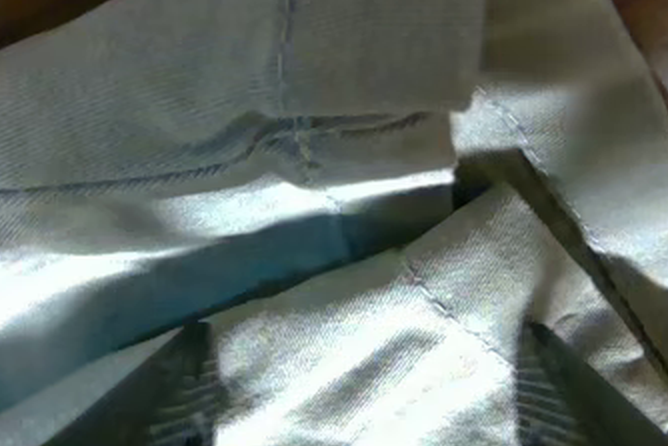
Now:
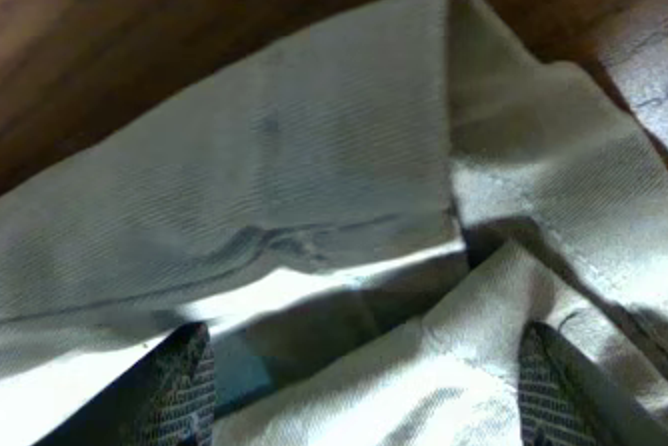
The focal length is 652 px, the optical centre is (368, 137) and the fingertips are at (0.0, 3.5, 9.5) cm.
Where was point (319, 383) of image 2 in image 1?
[285, 300]
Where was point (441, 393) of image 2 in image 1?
[411, 336]
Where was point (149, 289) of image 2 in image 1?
[125, 175]
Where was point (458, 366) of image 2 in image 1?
[433, 308]
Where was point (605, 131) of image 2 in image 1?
[614, 68]
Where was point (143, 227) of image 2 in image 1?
[130, 102]
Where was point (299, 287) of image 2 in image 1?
[283, 196]
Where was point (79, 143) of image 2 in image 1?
[56, 21]
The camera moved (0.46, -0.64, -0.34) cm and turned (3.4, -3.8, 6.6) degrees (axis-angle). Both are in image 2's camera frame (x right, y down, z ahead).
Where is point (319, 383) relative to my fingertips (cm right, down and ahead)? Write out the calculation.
In image 1: (285, 300)
Lens distortion: small
Without the rotation = (285, 300) rotated by (-3.4, 3.8, -6.6) degrees = (349, 347)
Disparity in y = 347 - 383 = -36 px
Pixels from centre = 347 - 137 = 210 px
Depth = (focal length × move down - pixels from centre × move ahead) / disparity = (652 × (-0.64) - 210 × (-0.34)) / (-36) = (-417.28 - (-71.4)) / (-36) = -345.88 / (-36) = 9.6 cm
Right of the camera = (x - centre x) × depth / focal length = (319 - 368) × 9.6 / 652 = -0.7 cm
Down from the camera = (y - centre y) × depth / focal length = (383 - 137) × 9.6 / 652 = 3.6 cm
Offset = (right, down, depth) - fingertips = (-0.7, 3.6, 9.6) - (0.0, 3.5, 9.5) = (-0.7, 0.1, 0.1) cm
Would closing now pinch that exact spot? yes
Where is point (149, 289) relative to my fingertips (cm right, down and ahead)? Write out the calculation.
In image 1: (125, 175)
Lens distortion: small
Without the rotation = (125, 175) rotated by (-3.4, 3.8, -6.6) degrees = (180, 238)
Disparity in y = 238 - 289 = -51 px
Pixels from centre = 238 - 137 = 101 px
Depth = (focal length × move down - pixels from centre × move ahead) / disparity = (652 × (-0.64) - 101 × (-0.34)) / (-51) = (-417.28 - (-34.34)) / (-51) = -382.94 / (-51) = 7.5 cm
Right of the camera = (x - centre x) × depth / focal length = (149 - 368) × 7.5 / 652 = -2.5 cm
Down from the camera = (y - centre y) × depth / focal length = (289 - 137) × 7.5 / 652 = 1.7 cm
Offset = (right, down, depth) - fingertips = (-2.5, 1.7, 7.5) - (0.0, 3.5, 9.5) = (-2.5, -1.8, -2.0) cm
Would closing now pinch that exact spot? no
